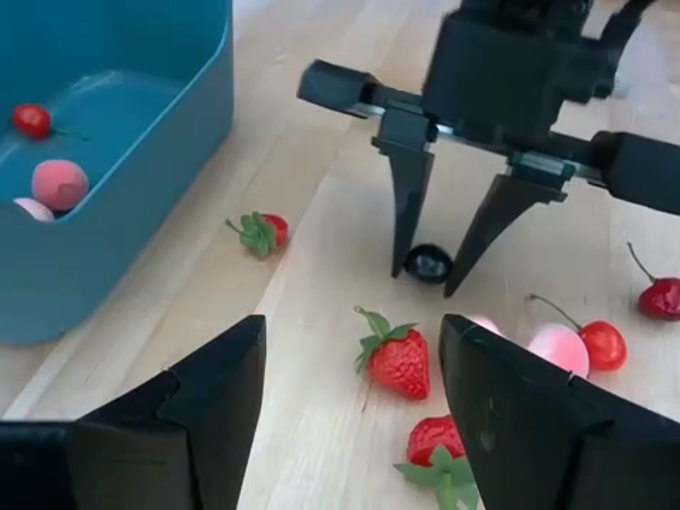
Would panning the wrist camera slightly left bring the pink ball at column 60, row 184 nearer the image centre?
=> Yes
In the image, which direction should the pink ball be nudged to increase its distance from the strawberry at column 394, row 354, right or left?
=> Left
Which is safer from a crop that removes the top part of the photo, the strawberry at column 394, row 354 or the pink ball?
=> The strawberry
